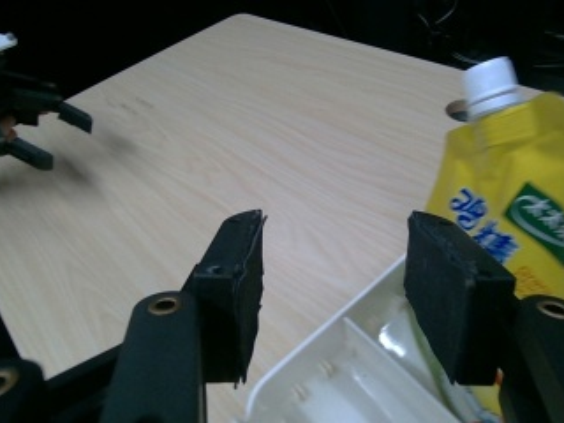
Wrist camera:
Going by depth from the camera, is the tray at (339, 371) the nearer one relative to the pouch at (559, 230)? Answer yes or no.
no

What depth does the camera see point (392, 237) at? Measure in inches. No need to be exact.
14

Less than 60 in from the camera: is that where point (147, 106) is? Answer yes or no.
yes

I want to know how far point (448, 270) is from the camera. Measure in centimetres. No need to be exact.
8

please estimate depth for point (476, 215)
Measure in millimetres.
179

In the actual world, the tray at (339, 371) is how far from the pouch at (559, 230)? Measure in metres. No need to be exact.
0.18

